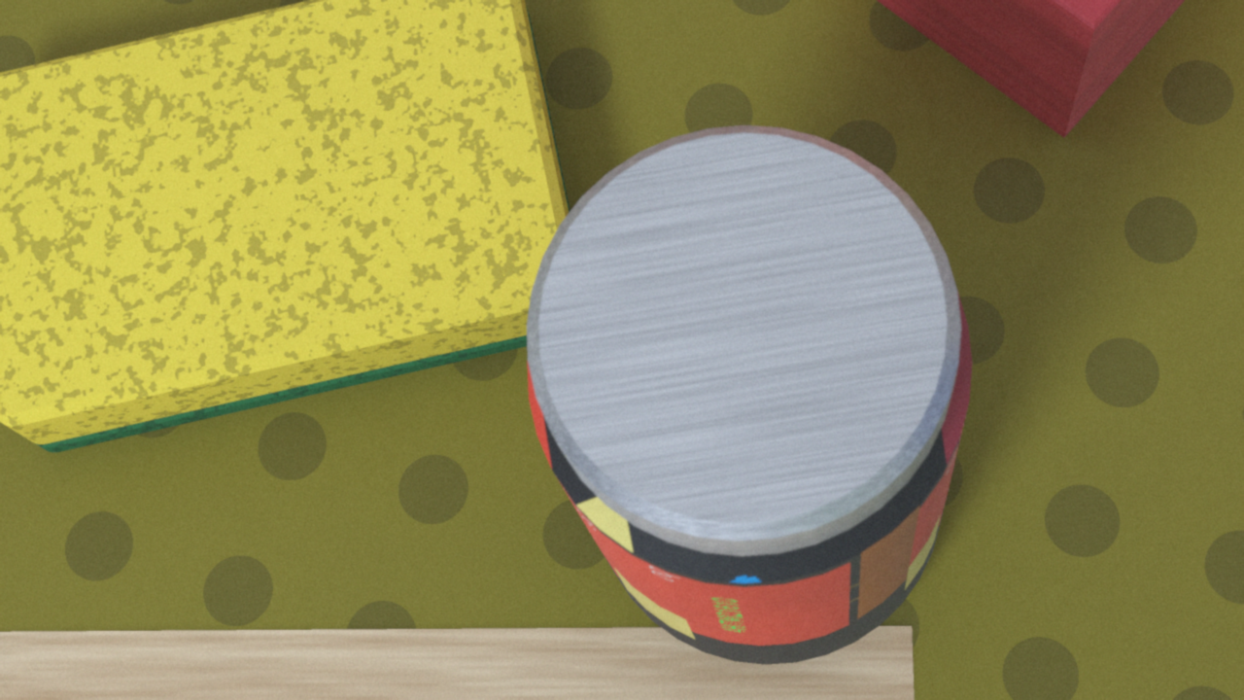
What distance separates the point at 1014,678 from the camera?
368 mm

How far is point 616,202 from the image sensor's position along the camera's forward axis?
0.281m

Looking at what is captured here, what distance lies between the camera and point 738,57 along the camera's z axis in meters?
0.410

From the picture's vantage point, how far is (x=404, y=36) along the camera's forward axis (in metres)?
0.392

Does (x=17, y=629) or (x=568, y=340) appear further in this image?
(x=17, y=629)

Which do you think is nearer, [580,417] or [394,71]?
[580,417]

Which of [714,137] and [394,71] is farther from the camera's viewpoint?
[394,71]

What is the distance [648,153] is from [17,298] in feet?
0.518

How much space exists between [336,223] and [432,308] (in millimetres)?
26

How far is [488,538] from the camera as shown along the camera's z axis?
38.6cm

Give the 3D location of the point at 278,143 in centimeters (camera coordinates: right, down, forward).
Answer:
(-6.7, -4.0, 38.8)

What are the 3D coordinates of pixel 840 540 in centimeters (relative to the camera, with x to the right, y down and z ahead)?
(3.1, 2.7, 28.2)

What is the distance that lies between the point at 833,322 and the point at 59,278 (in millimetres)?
178

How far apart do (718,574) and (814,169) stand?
59 mm

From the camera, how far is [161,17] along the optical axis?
0.426 meters

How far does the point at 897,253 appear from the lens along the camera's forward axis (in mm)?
275

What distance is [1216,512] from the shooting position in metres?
0.373

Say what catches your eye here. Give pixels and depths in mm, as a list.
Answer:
- sponge (268,211): 384 mm
